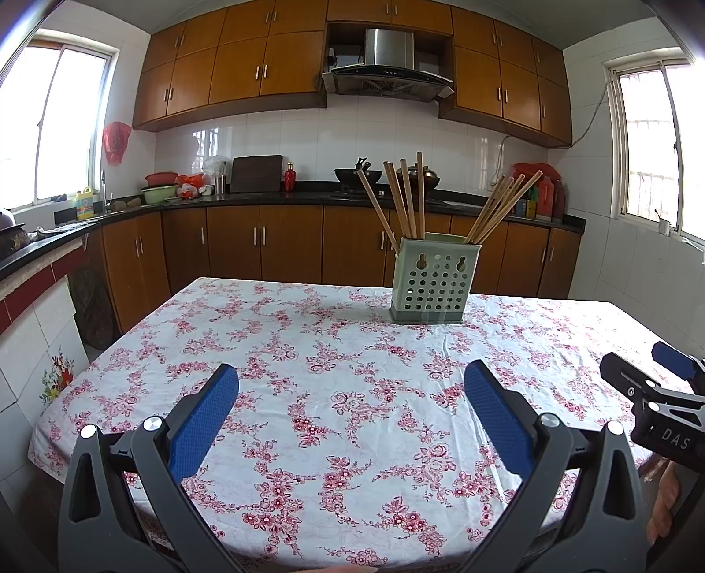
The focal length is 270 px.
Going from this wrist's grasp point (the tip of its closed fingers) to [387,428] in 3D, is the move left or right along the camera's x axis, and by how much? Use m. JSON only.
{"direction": "right", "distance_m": 0.034}

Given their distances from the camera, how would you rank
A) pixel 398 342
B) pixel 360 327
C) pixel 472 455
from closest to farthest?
pixel 472 455
pixel 398 342
pixel 360 327

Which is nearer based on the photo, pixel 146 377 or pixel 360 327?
pixel 146 377

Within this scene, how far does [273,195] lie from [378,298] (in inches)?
55.58

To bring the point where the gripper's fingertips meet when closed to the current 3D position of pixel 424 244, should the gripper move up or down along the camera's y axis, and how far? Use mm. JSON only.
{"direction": "up", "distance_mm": 96}

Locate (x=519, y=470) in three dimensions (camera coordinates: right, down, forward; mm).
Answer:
(51, 56, 57)

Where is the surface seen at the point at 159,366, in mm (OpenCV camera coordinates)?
(-245, 102, 271)

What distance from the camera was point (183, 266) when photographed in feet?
5.256

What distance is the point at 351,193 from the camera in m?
1.667

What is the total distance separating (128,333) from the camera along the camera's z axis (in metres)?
0.321

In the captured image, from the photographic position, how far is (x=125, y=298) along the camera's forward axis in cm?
117.6

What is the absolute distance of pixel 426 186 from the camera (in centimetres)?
162.8

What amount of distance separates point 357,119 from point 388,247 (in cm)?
106.5

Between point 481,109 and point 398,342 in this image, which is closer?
point 398,342

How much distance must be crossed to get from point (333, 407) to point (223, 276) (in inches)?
62.98

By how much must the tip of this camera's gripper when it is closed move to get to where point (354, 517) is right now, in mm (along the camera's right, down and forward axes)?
(3, 134, 15)

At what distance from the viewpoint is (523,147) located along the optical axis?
5.887 feet

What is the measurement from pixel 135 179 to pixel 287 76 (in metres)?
1.523

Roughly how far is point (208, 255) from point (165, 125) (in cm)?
134.8

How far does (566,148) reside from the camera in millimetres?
1509

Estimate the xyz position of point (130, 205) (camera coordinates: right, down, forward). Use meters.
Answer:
(-1.760, -0.645, 1.553)

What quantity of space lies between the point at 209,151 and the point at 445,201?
1981 mm

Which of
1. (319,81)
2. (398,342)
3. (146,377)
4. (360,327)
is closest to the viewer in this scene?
(146,377)

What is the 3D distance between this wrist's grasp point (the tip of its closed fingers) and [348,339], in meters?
0.258

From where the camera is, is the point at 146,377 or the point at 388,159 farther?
the point at 388,159

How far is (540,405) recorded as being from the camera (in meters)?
0.245

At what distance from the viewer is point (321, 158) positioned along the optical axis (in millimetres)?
1882
